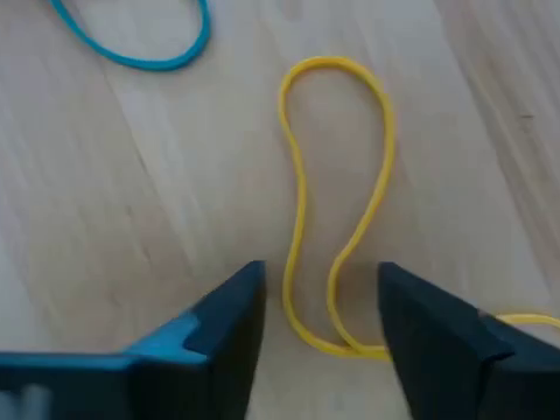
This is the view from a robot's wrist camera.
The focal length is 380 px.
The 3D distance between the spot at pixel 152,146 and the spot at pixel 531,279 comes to 4 inches.
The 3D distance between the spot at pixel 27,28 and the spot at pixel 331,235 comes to 4 inches.
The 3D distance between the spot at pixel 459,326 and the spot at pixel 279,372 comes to 2 inches.
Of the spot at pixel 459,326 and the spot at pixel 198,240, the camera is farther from the spot at pixel 198,240.
